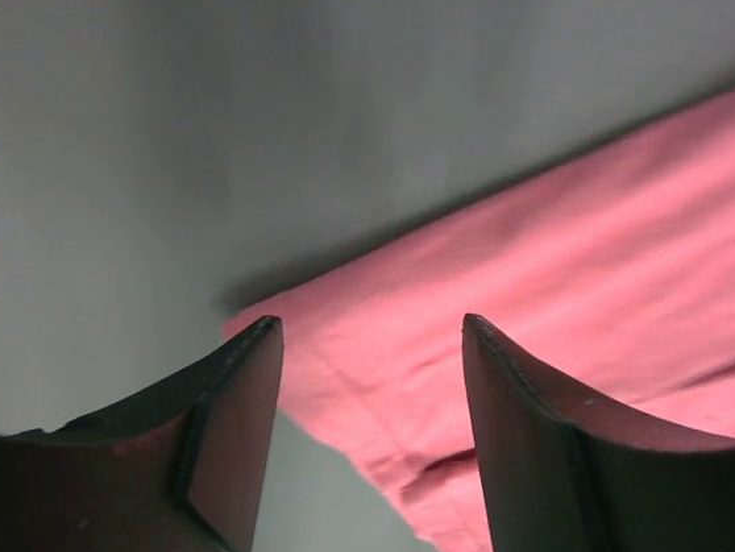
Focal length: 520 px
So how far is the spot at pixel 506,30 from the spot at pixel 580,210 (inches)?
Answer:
It comes to 2.6 in.
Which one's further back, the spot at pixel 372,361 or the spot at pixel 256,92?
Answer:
My answer is the spot at pixel 372,361.
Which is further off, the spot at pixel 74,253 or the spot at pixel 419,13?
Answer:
Probably the spot at pixel 74,253.
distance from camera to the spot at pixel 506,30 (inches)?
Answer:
About 5.7 in from the camera.
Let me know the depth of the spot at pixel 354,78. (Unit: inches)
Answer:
5.9 in, roughly.
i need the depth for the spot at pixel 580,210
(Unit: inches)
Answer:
Its depth is about 6.9 in.
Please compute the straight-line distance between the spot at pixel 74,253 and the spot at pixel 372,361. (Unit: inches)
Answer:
It's about 4.7 in.
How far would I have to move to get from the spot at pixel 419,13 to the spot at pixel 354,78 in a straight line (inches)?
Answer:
My estimate is 1.0 in.
